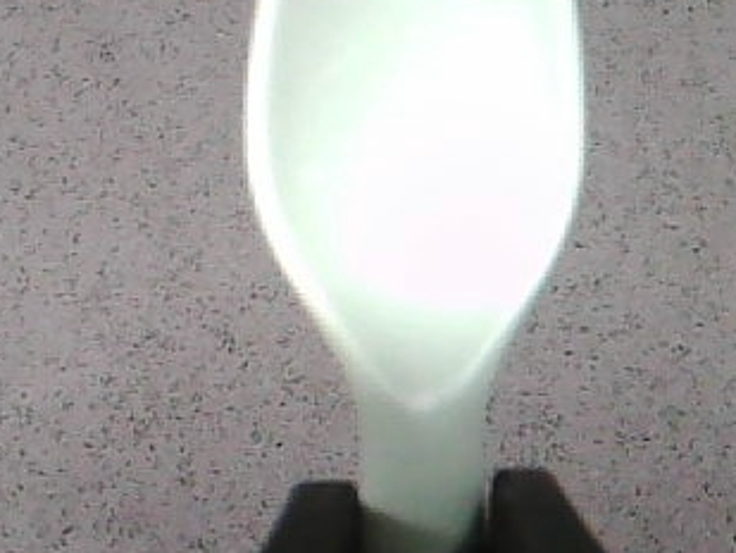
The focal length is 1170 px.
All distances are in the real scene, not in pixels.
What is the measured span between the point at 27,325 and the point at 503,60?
0.35 m

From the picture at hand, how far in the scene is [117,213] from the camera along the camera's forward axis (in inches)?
17.65

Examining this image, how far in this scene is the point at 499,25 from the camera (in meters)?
0.11

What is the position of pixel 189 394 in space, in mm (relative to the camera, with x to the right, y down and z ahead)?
(-63, 42, 419)

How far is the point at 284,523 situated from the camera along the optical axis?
0.11 meters

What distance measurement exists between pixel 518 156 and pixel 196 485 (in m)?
0.31

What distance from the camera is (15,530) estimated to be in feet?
1.32

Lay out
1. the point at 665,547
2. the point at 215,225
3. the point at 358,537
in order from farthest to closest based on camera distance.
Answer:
the point at 215,225 → the point at 665,547 → the point at 358,537

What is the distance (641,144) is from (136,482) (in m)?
0.23

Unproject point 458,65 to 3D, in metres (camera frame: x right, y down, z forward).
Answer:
(0.009, -0.020, 0.114)

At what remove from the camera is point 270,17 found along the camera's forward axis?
0.12 meters

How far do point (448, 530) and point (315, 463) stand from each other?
299mm

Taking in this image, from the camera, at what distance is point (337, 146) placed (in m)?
0.12

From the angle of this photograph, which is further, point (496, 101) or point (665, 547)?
point (665, 547)

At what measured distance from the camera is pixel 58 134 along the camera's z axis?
18.19 inches

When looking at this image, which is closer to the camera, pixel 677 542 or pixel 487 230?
pixel 487 230

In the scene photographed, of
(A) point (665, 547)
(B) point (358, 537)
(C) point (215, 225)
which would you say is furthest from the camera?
(C) point (215, 225)

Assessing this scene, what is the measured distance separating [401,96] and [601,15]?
1.278ft

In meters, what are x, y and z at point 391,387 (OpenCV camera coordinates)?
(0.002, 0.011, 0.117)

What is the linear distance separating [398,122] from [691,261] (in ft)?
1.13

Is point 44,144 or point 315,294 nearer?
point 315,294

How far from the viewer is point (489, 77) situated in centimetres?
11.4

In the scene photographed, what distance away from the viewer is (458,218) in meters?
0.12
